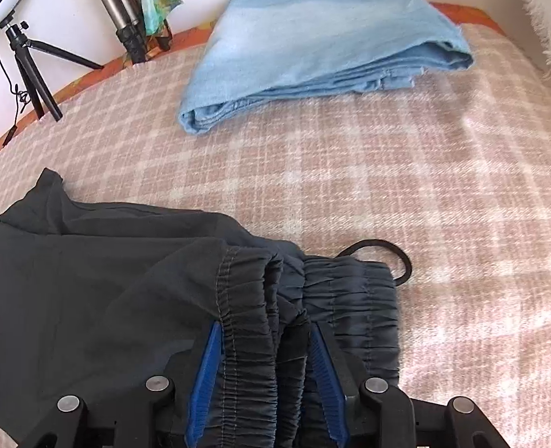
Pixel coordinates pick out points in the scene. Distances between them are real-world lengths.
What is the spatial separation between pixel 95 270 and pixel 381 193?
8.64 inches

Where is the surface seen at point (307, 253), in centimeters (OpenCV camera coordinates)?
(2.0, 1.8, 19.2)

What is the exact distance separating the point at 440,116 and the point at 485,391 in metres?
0.209

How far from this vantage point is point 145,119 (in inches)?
11.88

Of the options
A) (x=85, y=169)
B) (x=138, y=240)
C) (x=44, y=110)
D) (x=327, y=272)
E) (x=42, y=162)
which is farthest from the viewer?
(x=44, y=110)

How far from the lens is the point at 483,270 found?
15.9 cm

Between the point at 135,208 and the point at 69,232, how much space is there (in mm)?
77

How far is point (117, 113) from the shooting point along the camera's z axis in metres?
0.327

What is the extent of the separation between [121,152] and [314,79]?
208 mm

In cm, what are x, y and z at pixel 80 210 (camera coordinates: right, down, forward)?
(-18.2, -1.6, 24.1)

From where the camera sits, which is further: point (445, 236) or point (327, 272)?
point (445, 236)

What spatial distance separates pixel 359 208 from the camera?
19.8 centimetres

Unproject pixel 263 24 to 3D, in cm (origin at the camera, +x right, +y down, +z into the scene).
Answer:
(-1.0, -21.9, 27.8)

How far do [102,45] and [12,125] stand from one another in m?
0.299

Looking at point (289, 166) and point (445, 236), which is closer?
point (445, 236)

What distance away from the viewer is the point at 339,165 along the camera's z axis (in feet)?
0.707

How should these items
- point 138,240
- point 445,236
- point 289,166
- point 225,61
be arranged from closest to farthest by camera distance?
point 445,236
point 138,240
point 289,166
point 225,61

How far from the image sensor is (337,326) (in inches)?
5.34

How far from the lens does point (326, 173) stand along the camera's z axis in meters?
0.215

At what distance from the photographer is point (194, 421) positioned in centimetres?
6.1

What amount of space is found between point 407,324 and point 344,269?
0.056 m

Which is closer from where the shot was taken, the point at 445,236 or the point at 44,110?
the point at 445,236

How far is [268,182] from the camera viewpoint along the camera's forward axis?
22.2 centimetres
